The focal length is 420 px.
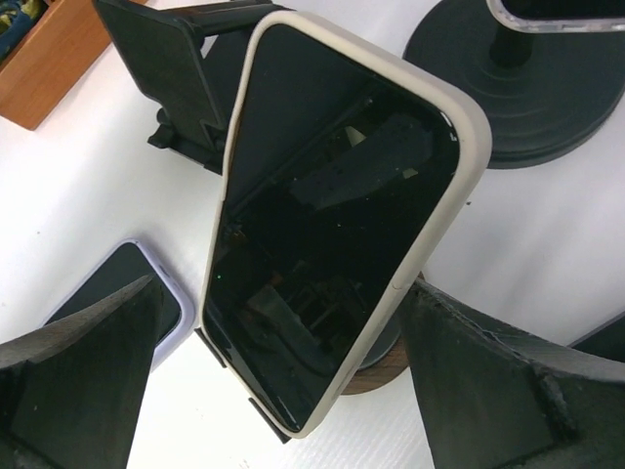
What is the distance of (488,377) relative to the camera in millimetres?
86

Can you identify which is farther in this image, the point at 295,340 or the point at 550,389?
the point at 295,340

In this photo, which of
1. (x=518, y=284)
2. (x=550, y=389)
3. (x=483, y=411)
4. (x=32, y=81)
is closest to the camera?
(x=550, y=389)

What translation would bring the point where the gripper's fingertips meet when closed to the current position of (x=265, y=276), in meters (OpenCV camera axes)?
(-0.005, -0.002, 0.006)

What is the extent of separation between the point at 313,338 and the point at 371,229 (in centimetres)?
5.1

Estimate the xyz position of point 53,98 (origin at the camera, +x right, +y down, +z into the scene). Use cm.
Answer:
(-20.9, -11.0, 32.4)

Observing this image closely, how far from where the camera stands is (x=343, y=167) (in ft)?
0.382

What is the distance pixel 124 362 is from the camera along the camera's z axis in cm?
11.0

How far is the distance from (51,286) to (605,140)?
1.154 feet

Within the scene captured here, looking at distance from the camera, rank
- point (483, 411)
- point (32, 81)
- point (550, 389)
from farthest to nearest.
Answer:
point (32, 81) → point (483, 411) → point (550, 389)

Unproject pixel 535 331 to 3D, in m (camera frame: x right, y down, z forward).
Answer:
(0.107, 0.047, 0.210)

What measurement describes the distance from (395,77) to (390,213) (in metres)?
0.033

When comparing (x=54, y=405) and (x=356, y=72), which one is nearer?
(x=54, y=405)

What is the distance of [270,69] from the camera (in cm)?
12.1

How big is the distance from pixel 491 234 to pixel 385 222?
5.33 inches

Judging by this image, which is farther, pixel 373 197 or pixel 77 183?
pixel 77 183

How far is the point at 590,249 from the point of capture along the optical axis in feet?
0.697

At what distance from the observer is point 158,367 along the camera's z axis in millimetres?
254

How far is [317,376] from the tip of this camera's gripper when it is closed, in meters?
0.036

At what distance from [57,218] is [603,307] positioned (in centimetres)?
34.4

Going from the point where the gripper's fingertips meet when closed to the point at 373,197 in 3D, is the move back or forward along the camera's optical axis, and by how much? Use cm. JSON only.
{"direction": "back", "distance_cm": 3.6}

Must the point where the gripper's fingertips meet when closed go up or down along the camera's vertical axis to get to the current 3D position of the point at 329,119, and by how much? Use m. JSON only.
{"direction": "up", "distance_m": 0.048}

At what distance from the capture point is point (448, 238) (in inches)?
9.06

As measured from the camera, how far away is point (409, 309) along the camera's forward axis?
138 millimetres

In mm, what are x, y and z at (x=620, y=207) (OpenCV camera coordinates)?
(148, -13, 214)

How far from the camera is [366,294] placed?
0.124m

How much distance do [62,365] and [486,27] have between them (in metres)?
0.254
